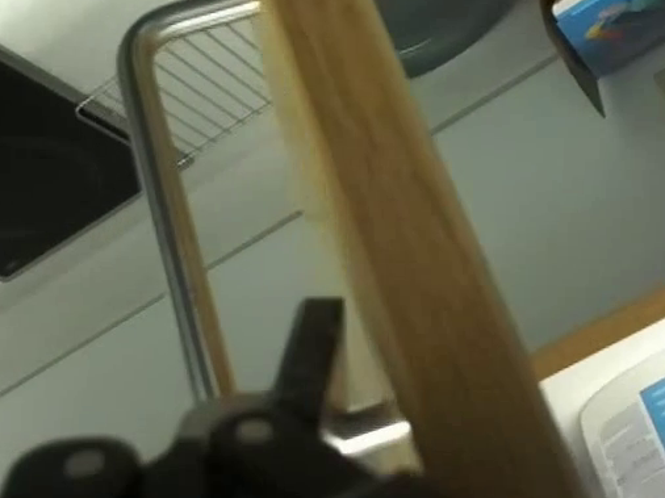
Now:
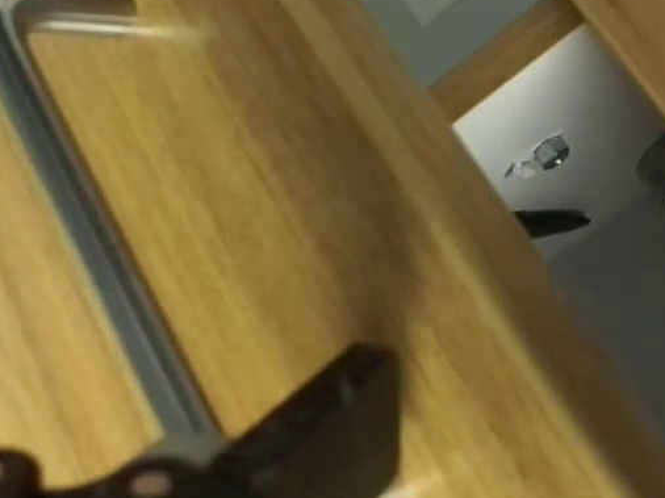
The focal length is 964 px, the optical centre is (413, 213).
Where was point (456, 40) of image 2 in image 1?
out of view
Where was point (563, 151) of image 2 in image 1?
out of view
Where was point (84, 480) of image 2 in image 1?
on the gripper
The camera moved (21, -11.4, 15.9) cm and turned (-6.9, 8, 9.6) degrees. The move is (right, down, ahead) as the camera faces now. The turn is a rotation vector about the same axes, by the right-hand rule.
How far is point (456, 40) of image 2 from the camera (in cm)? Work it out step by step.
Same point in image 1: out of view, so can't triangulate
Depth ≈ 72.7 cm
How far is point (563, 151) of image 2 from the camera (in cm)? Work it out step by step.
Same point in image 1: out of view, so can't triangulate
Depth ≈ 43.0 cm
